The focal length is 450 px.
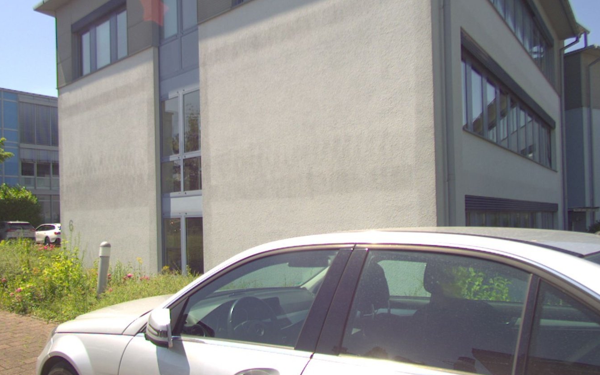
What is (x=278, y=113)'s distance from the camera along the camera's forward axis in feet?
31.5

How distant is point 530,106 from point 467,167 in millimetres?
8253

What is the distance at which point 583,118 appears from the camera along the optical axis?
22.4 m

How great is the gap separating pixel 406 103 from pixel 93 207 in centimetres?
1057

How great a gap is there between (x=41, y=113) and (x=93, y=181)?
26.5 m

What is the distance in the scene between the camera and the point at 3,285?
772 cm

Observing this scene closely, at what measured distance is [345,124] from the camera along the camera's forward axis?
8.72 metres

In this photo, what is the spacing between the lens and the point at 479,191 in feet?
31.5

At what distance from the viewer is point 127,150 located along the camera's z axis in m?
12.9

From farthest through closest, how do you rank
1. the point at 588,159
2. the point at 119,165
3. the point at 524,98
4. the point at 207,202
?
the point at 588,159
the point at 524,98
the point at 119,165
the point at 207,202

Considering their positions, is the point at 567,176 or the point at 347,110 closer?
the point at 347,110

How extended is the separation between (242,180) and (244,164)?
36 centimetres

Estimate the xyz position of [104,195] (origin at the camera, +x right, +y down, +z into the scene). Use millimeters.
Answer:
(-6159, 225, 13540)

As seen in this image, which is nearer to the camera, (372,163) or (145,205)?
(372,163)

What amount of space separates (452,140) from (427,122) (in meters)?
0.55

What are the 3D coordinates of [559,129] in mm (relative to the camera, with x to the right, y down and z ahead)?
(10484, -2279, 19773)

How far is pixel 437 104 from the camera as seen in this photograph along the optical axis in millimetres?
7844

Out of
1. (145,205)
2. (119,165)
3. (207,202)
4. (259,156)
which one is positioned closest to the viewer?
(259,156)

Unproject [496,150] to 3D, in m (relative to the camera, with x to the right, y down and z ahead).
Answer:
(4.51, -0.80, 11.02)

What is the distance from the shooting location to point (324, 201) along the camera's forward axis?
29.2 feet

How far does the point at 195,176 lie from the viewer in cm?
1236

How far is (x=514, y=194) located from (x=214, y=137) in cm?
780
